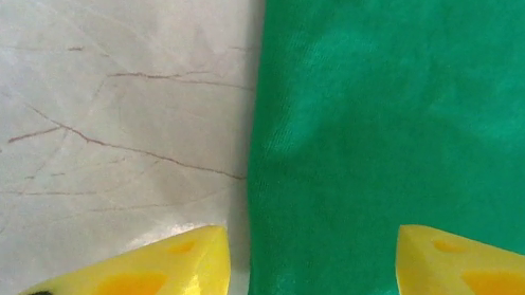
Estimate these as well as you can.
### In the gripper's own frame, what is the left/right and up/down move toward the green cloth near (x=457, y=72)? I need it in millimetres.
48 mm to the right, then 18 mm up

### How far past the fingertips, in the pointing direction, is the green cloth? I need it in millimetres.
55 mm

